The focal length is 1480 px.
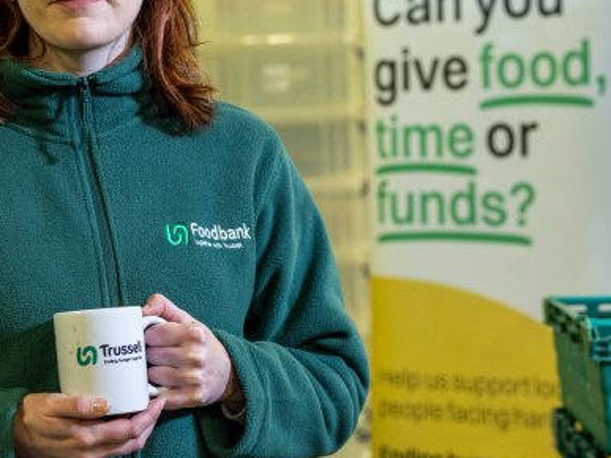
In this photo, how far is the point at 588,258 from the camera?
170 inches

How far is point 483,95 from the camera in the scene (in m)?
4.41

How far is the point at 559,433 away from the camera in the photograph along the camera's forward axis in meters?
3.12

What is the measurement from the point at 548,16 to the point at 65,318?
307cm

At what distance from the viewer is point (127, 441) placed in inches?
60.1

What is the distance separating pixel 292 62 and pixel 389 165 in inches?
63.6

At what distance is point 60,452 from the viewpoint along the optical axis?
1515mm

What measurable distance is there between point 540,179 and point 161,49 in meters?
2.70

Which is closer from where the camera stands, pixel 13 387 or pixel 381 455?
pixel 13 387

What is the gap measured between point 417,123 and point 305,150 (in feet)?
5.45

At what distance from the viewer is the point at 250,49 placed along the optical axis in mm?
6046

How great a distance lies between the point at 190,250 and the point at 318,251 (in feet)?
0.72

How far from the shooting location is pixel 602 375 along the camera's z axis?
267cm

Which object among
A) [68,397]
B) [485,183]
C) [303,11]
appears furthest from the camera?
[303,11]

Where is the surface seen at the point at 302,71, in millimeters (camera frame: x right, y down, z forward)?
(-14, -642, 6067)

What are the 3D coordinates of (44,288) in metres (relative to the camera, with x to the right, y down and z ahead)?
(-0.28, 0.06, 1.61)

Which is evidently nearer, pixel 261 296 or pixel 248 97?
pixel 261 296

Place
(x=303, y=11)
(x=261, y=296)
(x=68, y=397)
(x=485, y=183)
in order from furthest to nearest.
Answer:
1. (x=303, y=11)
2. (x=485, y=183)
3. (x=261, y=296)
4. (x=68, y=397)

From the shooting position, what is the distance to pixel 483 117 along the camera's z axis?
4.41m

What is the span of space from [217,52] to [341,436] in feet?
14.5

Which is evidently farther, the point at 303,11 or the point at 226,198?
the point at 303,11

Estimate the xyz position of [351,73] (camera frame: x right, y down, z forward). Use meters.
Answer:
(0.19, -0.64, 6.10)

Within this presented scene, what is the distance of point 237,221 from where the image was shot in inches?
68.0
